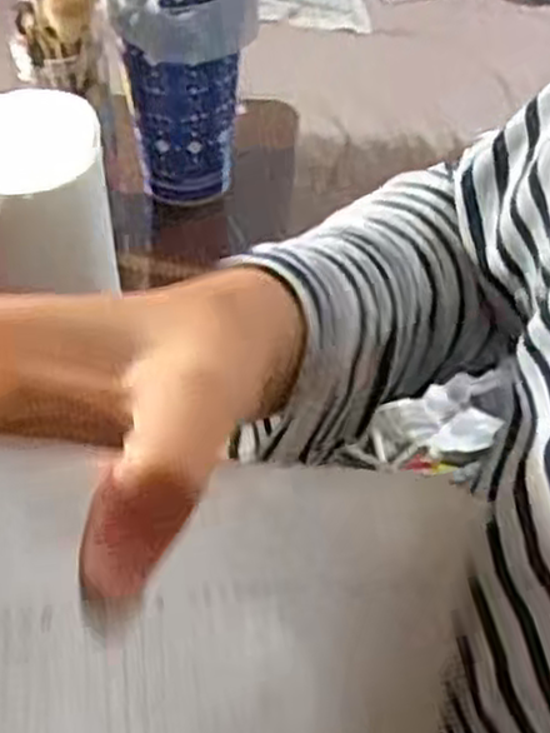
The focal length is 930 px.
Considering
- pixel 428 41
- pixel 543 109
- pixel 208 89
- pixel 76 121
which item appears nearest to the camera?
pixel 543 109

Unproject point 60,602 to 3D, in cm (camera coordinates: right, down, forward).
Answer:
(-4.1, 4.5, 17.9)

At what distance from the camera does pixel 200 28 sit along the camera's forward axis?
0.503 m

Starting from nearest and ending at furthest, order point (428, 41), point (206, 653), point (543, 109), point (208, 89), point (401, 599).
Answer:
point (206, 653), point (401, 599), point (543, 109), point (208, 89), point (428, 41)

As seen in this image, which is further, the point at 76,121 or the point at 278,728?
the point at 76,121

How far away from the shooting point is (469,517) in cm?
28.6

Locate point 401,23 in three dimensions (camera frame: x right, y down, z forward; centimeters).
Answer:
(18.8, -51.3, 139.2)

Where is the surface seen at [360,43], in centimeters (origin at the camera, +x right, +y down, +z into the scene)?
(12.5, -47.6, 136.8)

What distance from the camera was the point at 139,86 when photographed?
542 mm

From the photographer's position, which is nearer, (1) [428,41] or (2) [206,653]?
(2) [206,653]

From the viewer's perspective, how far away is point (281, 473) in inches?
9.59

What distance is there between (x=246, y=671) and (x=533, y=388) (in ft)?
0.460

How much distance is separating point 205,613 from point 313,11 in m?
1.251

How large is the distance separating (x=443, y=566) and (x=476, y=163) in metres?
0.169

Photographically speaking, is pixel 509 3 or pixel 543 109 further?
pixel 509 3

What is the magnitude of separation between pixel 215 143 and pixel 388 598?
1.224ft

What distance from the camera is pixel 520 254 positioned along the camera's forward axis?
363 millimetres

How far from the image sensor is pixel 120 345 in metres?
0.227

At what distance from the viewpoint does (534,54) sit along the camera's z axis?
4.545ft

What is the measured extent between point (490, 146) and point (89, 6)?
23.7 cm

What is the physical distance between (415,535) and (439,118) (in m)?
1.012

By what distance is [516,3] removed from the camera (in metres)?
1.392

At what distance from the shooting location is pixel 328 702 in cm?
25.8
